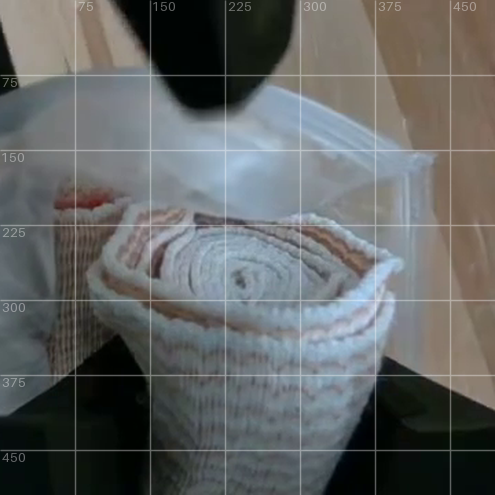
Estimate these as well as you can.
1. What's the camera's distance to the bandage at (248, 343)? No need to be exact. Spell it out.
Six centimetres.
